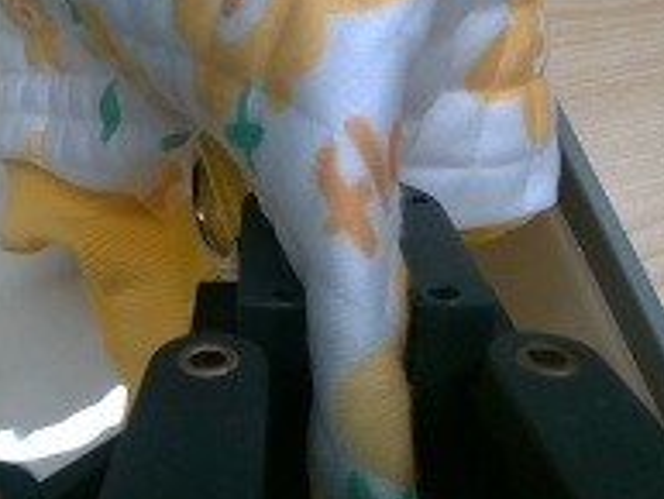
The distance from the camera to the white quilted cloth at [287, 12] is 3.2 in.
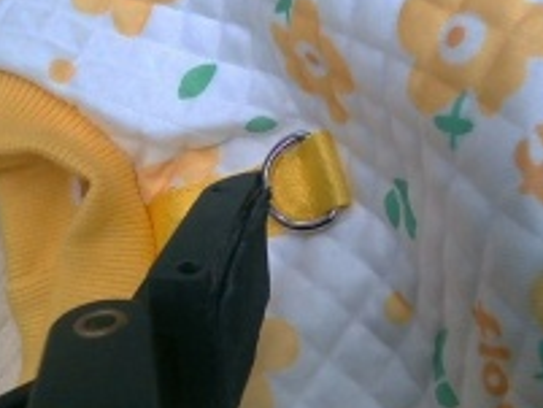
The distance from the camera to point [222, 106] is 6.3 in.
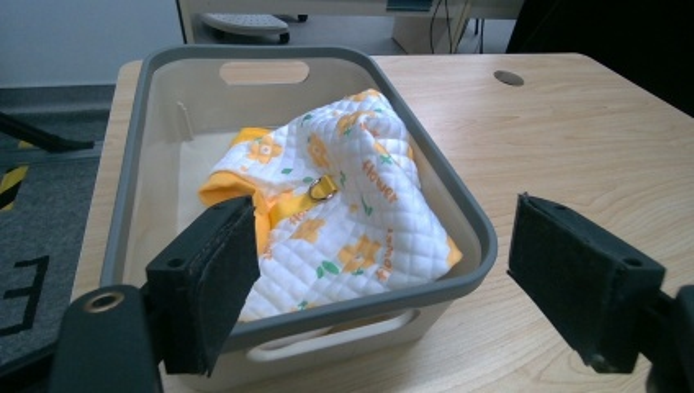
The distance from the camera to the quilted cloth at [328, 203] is 10.0 in.
